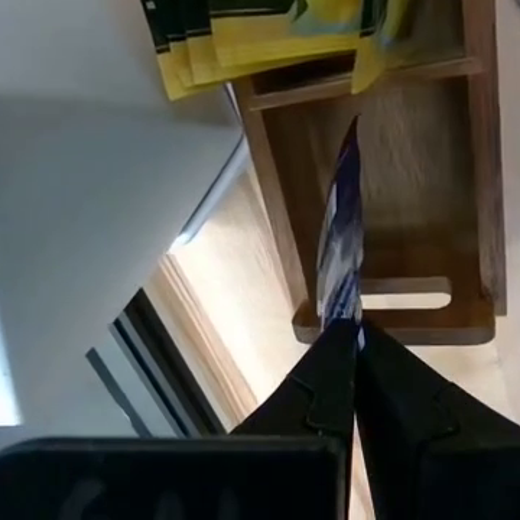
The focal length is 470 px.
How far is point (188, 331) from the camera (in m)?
0.277
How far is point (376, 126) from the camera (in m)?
0.175
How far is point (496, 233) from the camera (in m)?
0.147
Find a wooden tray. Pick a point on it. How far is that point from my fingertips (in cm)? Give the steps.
Where the fingertips would meet: at (362, 345), depth ≈ 11.0 cm
Wooden tray: at (428, 107), depth ≈ 16.4 cm
Ahead = object depth - fingertip depth = 16.4 - 11.0 = 5.4 cm
Right of the fingertips ≈ 2.9 cm
Down from the fingertips ≈ -7.4 cm
Straight-line distance = √(ahead² + right² + down²) = √(5.4² + 2.9² + (-7.4)²) = 9.6 cm
